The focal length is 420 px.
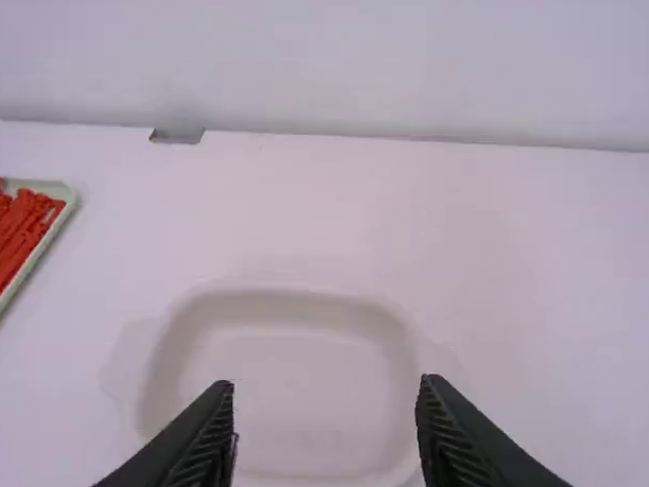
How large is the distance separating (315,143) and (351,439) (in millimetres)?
350

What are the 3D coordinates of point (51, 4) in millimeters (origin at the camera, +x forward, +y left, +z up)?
(456, 299, 262)

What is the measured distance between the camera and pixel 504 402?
30.4cm

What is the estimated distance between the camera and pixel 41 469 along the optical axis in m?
0.272

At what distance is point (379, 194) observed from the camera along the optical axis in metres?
0.457

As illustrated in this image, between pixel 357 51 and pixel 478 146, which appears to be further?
pixel 478 146

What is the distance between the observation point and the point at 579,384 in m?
0.314

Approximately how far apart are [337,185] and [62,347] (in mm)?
302

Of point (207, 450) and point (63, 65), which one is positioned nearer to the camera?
point (207, 450)

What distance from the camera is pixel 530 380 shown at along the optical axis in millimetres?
316

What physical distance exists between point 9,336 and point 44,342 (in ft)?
0.100

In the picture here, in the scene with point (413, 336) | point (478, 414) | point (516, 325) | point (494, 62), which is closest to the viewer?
point (478, 414)

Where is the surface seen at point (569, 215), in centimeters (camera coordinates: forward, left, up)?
(43.8, -26.0, 2.9)

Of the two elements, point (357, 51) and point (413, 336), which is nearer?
point (413, 336)

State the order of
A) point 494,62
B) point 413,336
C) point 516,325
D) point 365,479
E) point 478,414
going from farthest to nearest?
point 494,62 > point 516,325 > point 413,336 > point 365,479 > point 478,414

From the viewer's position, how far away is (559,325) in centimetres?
34.9

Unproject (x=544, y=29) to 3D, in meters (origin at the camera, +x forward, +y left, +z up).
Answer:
(0.432, -0.230, 0.224)

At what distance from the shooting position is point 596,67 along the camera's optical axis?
17.93 inches

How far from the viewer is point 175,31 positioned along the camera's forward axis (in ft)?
1.526

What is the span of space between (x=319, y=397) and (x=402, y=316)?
0.280ft

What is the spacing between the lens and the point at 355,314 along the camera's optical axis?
33.4 cm

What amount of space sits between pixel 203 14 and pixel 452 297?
392mm

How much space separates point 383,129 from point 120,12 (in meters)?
0.328
